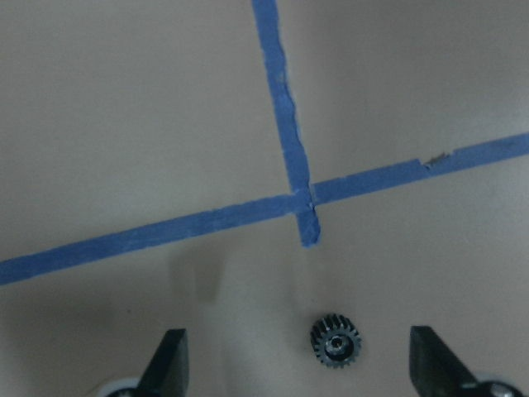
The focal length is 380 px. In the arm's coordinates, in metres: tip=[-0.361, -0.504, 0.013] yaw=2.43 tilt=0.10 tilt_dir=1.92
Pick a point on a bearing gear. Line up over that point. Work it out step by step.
Bearing gear: at (337, 340)
Going straight down, the gripper lands at: (290, 317)
Gap right in the image ≈ 0.021 m
Gap up in the image ≈ -0.009 m
Image right, in the arm's axes = (cos(yaw), sin(yaw)) = (cos(2.43), sin(2.43)) = (-0.757, 0.653)
Image up, in the arm's axes = (-sin(yaw), cos(yaw)) = (-0.653, -0.757)
Move = gap right × image right + gap up × image up = 0.021 × (-0.757, 0.653) + (-0.009) × (-0.653, -0.757) = (-0.010, 0.021) m
Goal = tip + move = (-0.361, -0.504) + (-0.010, 0.021) = (-0.371, -0.483) m
Length of the move = √((-0.010)² + 0.021²) = 0.023 m
Lined up before moving (within 0.02 m)? 0.023 ≥ 0.02, so no
